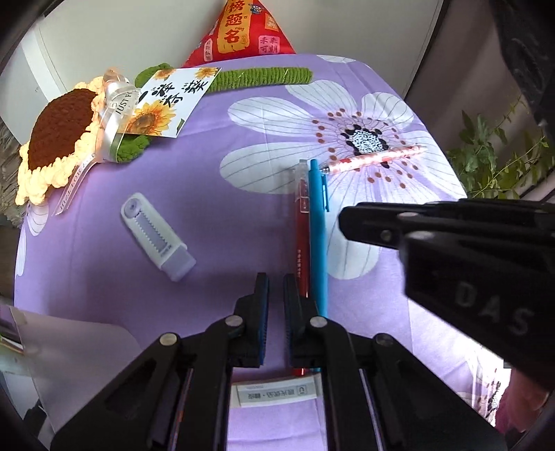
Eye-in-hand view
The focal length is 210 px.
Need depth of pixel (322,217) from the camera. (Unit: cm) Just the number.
13
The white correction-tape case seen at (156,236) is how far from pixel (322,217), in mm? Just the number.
109
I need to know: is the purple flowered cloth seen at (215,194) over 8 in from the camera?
No
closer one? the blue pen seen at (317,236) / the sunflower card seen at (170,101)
blue pen
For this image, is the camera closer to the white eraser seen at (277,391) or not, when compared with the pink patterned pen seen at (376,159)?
Yes
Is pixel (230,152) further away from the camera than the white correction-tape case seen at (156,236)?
Yes
